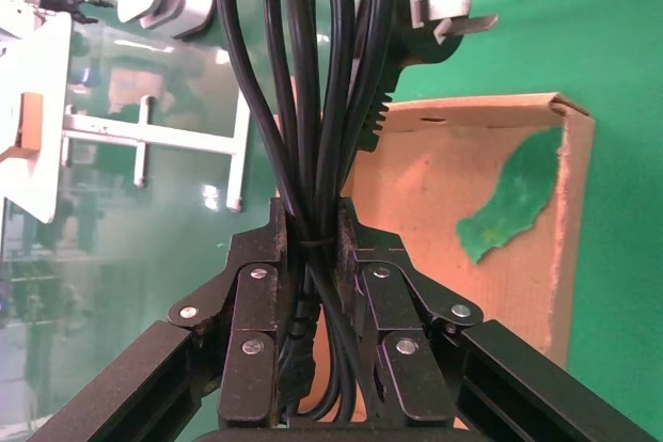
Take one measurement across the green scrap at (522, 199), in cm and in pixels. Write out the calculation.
Real span: about 3.1 cm
Edge pixels: (497, 180), (539, 212)
Span in pixels = sqrt((539 - 497)^2 + (212 - 180)^2) = 53 px
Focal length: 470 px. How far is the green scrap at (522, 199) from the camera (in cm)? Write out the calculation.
Distance from the camera = focal length * real span / span in pixels = 470 * 3.1 / 53 = 27.5 cm
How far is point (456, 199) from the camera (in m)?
0.320
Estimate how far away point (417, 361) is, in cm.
9.0
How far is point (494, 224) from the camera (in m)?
0.300
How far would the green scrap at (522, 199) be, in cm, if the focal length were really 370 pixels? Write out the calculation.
Distance from the camera = focal length * real span / span in pixels = 370 * 3.1 / 53 = 21.6 cm
